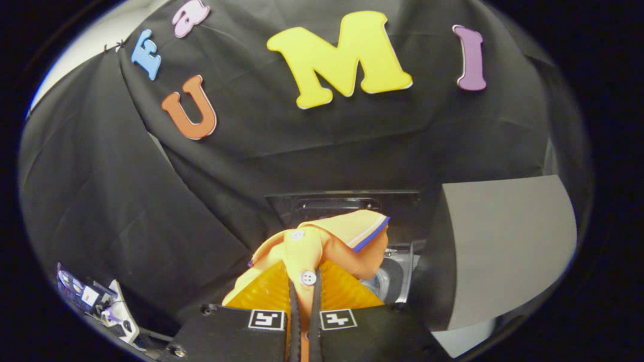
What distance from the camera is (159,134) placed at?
691 mm

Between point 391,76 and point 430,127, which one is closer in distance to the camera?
point 391,76

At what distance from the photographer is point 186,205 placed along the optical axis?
32.13 inches

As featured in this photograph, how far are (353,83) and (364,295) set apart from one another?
578mm

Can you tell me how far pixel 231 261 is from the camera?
3.544 ft

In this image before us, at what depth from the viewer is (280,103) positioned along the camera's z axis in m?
0.580

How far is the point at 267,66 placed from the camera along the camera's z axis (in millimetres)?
485

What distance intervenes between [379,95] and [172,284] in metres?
1.508

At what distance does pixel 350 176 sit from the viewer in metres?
0.768

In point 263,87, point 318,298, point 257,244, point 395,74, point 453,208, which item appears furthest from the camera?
point 257,244

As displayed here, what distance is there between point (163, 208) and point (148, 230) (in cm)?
16.7

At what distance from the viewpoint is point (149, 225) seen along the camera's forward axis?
0.650m

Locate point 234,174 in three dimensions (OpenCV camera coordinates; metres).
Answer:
(-0.412, -0.034, 0.848)

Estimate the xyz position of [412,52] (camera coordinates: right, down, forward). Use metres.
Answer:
(0.272, -0.418, 0.383)

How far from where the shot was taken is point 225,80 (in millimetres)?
531

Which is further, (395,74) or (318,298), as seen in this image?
(395,74)

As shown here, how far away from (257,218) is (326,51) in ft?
3.375

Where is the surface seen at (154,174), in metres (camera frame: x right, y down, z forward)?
(-0.801, -0.034, 0.668)

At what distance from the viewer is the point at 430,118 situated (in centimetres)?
54.3

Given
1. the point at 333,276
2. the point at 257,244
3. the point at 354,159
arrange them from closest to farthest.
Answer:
the point at 333,276 < the point at 354,159 < the point at 257,244

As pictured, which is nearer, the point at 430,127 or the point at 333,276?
the point at 333,276

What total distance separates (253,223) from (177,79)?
39.60 inches

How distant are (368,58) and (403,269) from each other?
0.652 m
